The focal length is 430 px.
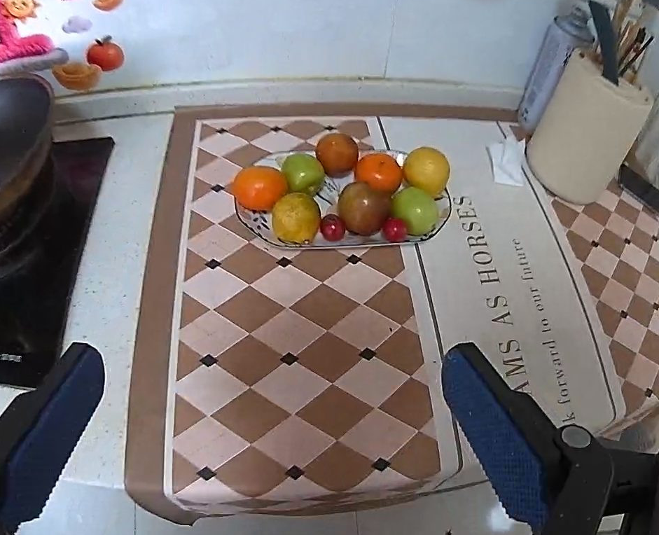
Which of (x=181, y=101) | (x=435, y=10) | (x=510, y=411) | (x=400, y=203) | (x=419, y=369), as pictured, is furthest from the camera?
(x=181, y=101)

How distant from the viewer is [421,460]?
15.54 inches

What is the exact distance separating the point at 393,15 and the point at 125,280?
20.62 inches

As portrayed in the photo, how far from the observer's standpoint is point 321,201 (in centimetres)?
54.6

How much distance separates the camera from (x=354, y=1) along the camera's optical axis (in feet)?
1.723

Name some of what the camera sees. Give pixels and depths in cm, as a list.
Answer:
- patterned plate (436, 223): 50.8 cm
- cream utensil holder (587, 139): 51.7 cm
- checkered mat (289, 377): 42.8 cm
- yellow lemon (427, 169): 51.4 cm
- dark red-green fruit (364, 207): 48.0 cm

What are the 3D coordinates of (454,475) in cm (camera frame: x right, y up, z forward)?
(13.7, -22.0, 40.2)

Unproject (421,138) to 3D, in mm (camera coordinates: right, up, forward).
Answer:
(148, 199, 645)

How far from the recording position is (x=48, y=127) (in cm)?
38.4

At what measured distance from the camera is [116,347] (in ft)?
1.374

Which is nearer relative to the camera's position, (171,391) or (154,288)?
(171,391)

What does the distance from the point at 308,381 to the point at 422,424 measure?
12.6 centimetres

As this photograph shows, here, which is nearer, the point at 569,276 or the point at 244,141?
the point at 569,276

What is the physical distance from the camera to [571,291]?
518 millimetres

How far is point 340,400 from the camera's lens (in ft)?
1.383

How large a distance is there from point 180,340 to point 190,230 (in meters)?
0.147

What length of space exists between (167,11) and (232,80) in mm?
157

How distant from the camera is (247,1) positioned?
1.654 feet
